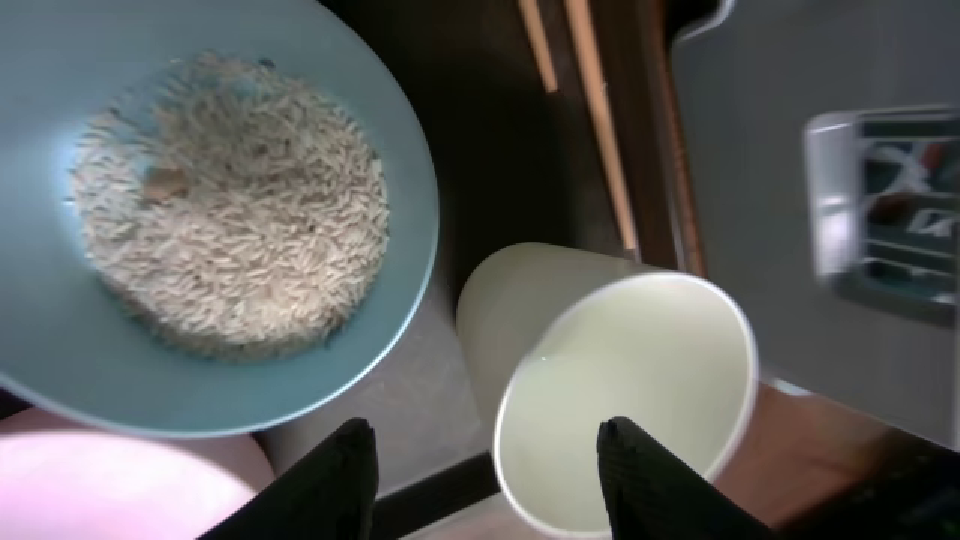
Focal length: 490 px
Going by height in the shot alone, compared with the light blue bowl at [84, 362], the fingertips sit lower.
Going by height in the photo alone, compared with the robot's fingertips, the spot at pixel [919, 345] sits higher.
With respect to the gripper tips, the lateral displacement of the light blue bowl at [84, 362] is 4.2 inches to the left.
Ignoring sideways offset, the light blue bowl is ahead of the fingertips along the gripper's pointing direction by 1.4 inches.
